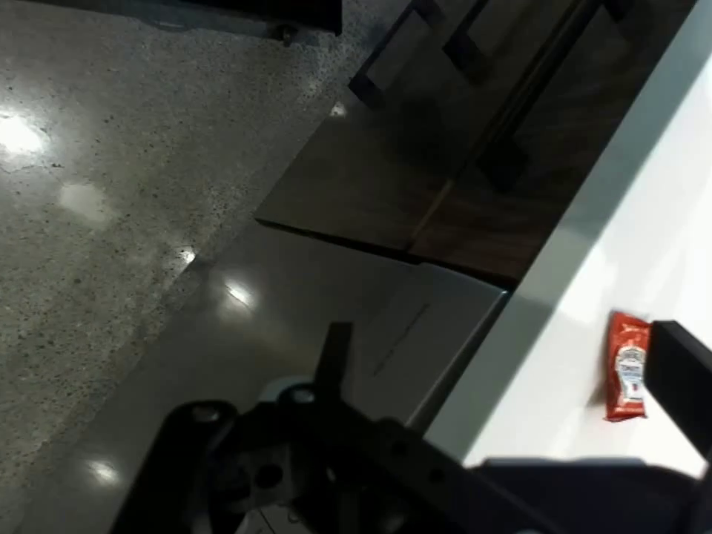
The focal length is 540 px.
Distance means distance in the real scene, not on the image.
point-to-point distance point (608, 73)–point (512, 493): 15.7in.
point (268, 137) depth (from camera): 41.9in.
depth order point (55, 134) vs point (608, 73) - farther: Point (55, 134).
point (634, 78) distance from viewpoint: 14.6in.
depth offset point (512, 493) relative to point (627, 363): -9.0in.
